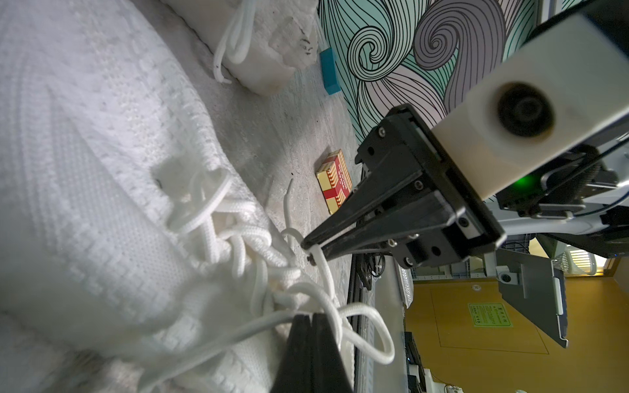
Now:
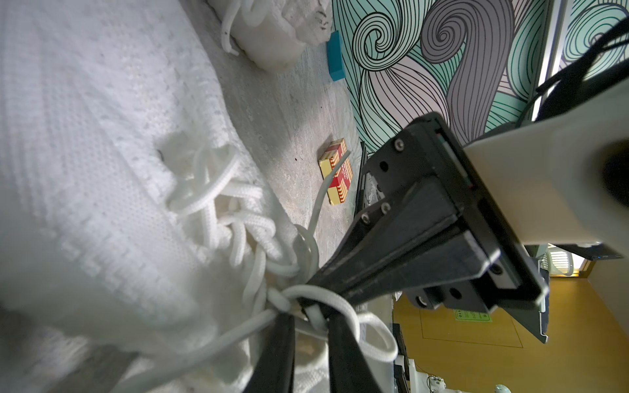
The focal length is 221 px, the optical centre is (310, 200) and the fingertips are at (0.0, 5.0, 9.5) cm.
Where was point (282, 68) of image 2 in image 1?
[274, 90]
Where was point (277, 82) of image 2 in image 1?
[270, 102]
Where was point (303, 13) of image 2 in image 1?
[288, 42]
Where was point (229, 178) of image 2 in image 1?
[223, 196]
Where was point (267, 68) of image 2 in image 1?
[259, 92]
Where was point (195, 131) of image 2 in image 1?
[189, 159]
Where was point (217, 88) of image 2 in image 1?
[207, 120]
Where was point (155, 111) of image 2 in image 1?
[152, 146]
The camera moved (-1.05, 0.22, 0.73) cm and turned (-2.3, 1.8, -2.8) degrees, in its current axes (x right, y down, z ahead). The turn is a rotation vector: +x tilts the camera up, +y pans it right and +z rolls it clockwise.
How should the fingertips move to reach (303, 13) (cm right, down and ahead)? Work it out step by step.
In image 1: (288, 42)
Lens distortion: small
Corrected for the turn = (288, 42) rotated by (2.3, -1.8, 2.8) degrees = (288, 27)
Disparity in x = 288 − 303 = -15 px
Pixels from centre = 288 − 310 = -22 px
Depth = (focal length × move right − pixels from centre × move ahead) / disparity = (221 × (-1.05) − (-22) × 0.73) / (-15) = (-232.05 − (-16.06)) / (-15) = -215.99 / (-15) = 14.4 cm
Right of the camera ≈ -0.5 cm
Down from the camera ≈ -11.4 cm
From the fingertips = (right, down, depth) − fingertips = (-0.5, -11.4, 14.4) − (0.0, 5.0, 9.5) = (-0.5, -16.4, 4.9) cm
If I closed now, would that point be between the fingertips? no
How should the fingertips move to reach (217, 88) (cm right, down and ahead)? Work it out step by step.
In image 1: (207, 120)
Lens distortion: small
Corrected for the turn = (207, 120) rotated by (2.3, -1.8, 2.8) degrees = (201, 103)
Disparity in x = 201 − 217 = -16 px
Pixels from centre = 201 − 310 = -109 px
Depth = (focal length × move right − pixels from centre × move ahead) / disparity = (221 × (-1.05) − (-109) × 0.73) / (-16) = (-232.05 − (-79.57)) / (-16) = -152.48 / (-16) = 9.5 cm
Right of the camera ≈ -4.0 cm
Down from the camera ≈ -4.5 cm
From the fingertips = (right, down, depth) − fingertips = (-4.0, -4.5, 9.5) − (0.0, 5.0, 9.5) = (-4.0, -9.5, 0.0) cm
If I closed now, would that point be between the fingertips? no
